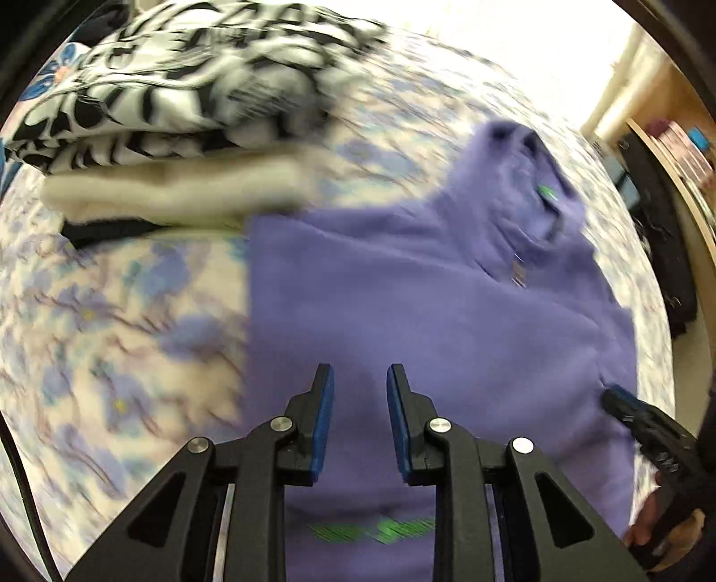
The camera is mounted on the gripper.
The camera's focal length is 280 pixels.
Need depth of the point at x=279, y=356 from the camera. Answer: 15.9cm
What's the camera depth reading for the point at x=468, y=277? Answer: 20.6cm
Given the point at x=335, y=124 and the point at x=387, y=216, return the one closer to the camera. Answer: The point at x=387, y=216
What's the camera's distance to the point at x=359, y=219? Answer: 20.1cm
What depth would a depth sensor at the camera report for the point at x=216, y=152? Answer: 13.3cm
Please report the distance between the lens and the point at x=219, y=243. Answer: 19.4cm
